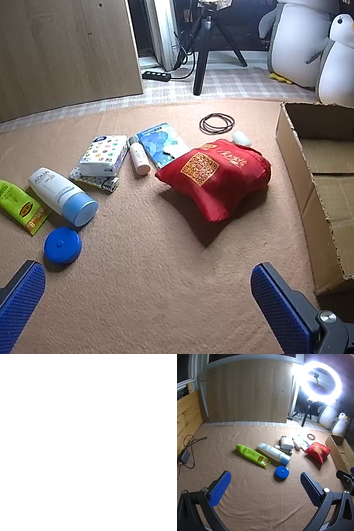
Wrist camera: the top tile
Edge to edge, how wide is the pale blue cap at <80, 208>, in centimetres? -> 3.8 centimetres wide.
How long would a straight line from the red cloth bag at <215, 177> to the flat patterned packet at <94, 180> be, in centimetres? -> roughly 17.0 centimetres
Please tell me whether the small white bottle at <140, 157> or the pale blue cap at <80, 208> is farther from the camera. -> The farther one is the small white bottle.
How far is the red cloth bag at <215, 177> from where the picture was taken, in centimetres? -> Close to 26.9 centimetres.
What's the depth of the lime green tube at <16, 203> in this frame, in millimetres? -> 346 millimetres or so.
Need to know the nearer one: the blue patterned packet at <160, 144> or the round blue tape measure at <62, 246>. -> The round blue tape measure is closer to the camera.
